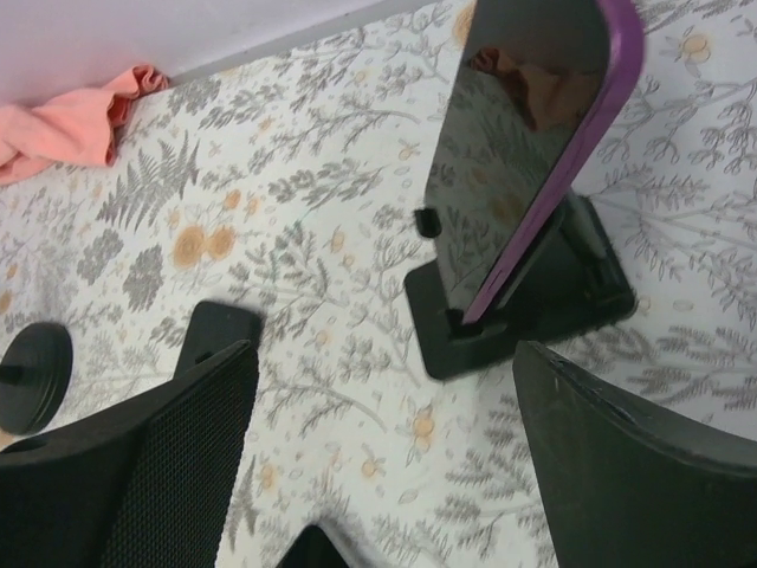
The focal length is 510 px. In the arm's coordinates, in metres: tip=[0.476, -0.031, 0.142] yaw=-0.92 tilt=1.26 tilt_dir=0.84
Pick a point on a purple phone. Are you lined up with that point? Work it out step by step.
Purple phone: at (508, 165)
Going straight down, the gripper lands at: (522, 403)
Gap right in the image: about 0.039 m (measured in the arm's xy plane; from this camera angle, the point appears left of the landing spot)
Gap up in the image: about 0.052 m
Image right, in the arm's axes = (cos(yaw), sin(yaw)) = (cos(-0.92), sin(-0.92)) = (0.606, -0.796)
Image up, in the arm's axes = (-sin(yaw), cos(yaw)) = (0.796, 0.606)
Move = gap right * image right + gap up * image up = 0.039 * (0.606, -0.796) + 0.052 * (0.796, 0.606) = (0.065, 0.000) m
Goal = tip + move = (0.476, -0.031) + (0.065, 0.000) = (0.541, -0.031) m
Length of the move = sqrt(0.065^2 + 0.000^2) = 0.065 m
Lined up (within 0.02 m)? 0.065 >= 0.02, so no
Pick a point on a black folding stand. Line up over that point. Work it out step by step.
Black folding stand: at (570, 295)
Going straight down, the gripper lands at: (522, 403)
Gap right in the image: about 0.031 m
Gap up in the image: about 0.051 m
Image right, in the arm's axes = (cos(yaw), sin(yaw)) = (cos(-0.92), sin(-0.92)) = (0.606, -0.796)
Image up, in the arm's axes = (-sin(yaw), cos(yaw)) = (0.796, 0.606)
Move = gap right * image right + gap up * image up = 0.031 * (0.606, -0.796) + 0.051 * (0.796, 0.606) = (0.059, 0.006) m
Goal = tip + move = (0.476, -0.031) + (0.059, 0.006) = (0.535, -0.025) m
Length of the move = sqrt(0.059^2 + 0.006^2) = 0.059 m
Lined up before the move (within 0.02 m)? 0.059 >= 0.02, so no
